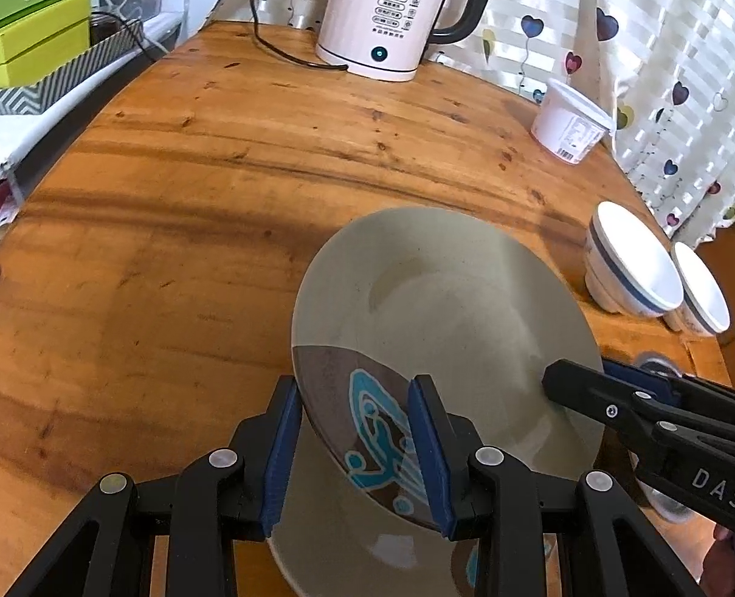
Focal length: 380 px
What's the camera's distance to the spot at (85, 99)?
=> 297 millimetres.
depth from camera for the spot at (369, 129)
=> 332 millimetres.
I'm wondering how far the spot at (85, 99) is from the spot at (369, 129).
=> 341 millimetres.
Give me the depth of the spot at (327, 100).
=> 347 millimetres.
